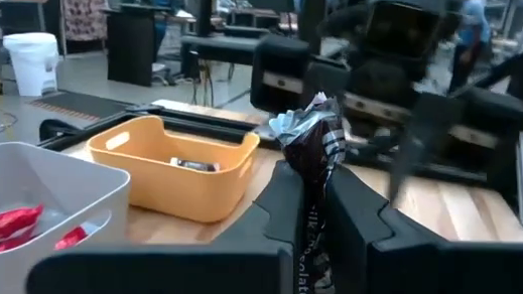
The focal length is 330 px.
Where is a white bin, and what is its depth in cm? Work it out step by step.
Location: (29, 62)
Opposite edges: (28, 32), (38, 96)
Apparent size = sqrt((38 - 28)**2 + (96 - 32)**2) = 65 px
Physical size ~ 66.4 cm
Depth = focal length * physical size / apparent size = 330 * 66.4 / 65 = 337.1 cm
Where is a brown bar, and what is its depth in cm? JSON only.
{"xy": [309, 145], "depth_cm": 9.6}
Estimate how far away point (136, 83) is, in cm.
425.7
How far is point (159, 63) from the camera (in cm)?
454.9
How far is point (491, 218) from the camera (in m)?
0.463
